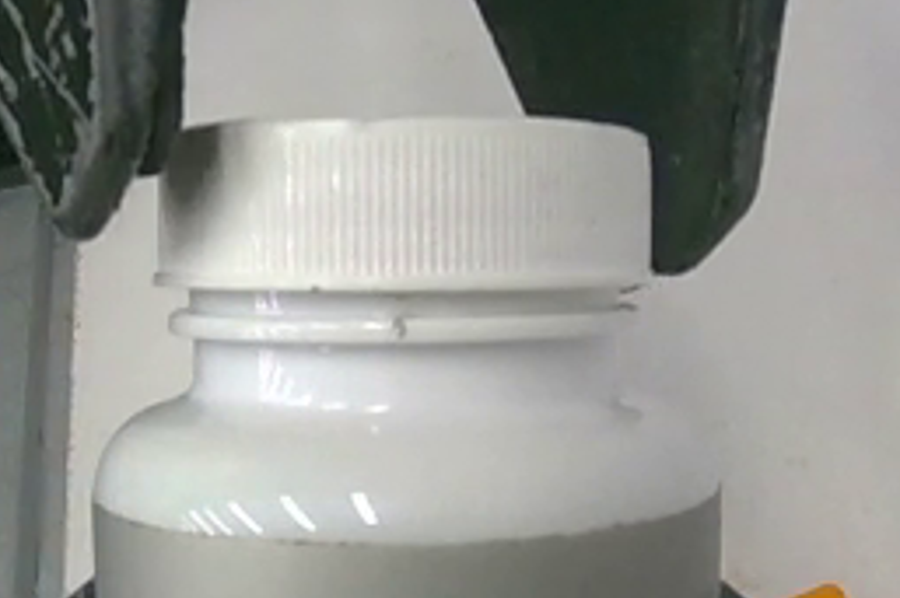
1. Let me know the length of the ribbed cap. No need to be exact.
4cm.
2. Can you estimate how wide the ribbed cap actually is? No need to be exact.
1cm.
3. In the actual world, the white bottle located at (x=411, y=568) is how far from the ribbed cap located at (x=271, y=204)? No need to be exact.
3cm.
